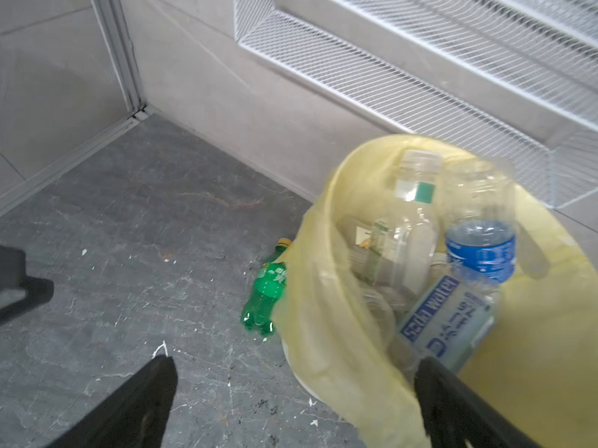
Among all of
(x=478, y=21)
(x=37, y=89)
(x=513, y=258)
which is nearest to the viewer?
(x=513, y=258)

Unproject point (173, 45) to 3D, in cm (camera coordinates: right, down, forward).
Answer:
(-25.1, -33.5, 49.9)

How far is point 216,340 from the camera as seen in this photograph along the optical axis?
397mm

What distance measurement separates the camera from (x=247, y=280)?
1.503 ft

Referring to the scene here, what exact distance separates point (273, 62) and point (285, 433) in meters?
0.473

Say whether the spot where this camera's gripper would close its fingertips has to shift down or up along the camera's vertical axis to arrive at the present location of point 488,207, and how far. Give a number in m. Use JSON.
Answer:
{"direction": "up", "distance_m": 0.069}

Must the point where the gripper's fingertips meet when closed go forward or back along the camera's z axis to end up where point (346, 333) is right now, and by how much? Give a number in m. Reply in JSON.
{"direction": "forward", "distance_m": 0.055}

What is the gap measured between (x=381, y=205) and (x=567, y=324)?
0.205 metres

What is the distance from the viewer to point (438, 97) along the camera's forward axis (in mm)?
368

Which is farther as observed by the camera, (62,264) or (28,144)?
(28,144)

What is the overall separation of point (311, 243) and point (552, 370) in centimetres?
24.8

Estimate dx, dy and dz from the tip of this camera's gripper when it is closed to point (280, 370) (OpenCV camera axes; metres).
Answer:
(-0.028, 0.168, 0.304)

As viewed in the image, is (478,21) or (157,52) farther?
(157,52)

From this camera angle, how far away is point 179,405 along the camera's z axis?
1.138ft

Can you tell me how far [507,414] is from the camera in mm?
229

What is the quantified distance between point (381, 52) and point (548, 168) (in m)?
0.263

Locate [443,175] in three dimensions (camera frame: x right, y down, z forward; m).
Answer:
(0.173, -0.054, 0.303)

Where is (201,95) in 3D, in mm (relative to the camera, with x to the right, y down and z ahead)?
(-216, -266, 551)

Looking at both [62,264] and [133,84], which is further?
[133,84]

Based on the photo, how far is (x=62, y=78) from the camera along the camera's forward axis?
0.479m

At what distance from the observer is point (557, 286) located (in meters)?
0.257

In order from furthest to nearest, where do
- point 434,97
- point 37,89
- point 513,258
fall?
point 37,89
point 434,97
point 513,258

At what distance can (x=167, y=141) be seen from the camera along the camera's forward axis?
1.888ft

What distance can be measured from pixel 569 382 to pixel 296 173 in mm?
497

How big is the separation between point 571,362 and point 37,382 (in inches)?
23.46

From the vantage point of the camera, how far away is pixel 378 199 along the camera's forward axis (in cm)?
32.4

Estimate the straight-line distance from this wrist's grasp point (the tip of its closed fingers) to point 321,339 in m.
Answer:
0.065
